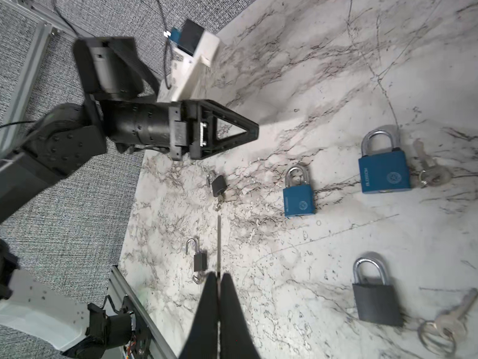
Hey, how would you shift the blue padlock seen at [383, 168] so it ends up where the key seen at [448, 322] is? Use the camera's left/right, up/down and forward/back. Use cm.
Right 1.6 cm, down 10.8 cm and back 4.1 cm.
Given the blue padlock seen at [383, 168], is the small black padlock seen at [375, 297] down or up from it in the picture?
Down.
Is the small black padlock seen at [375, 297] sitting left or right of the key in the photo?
Left.
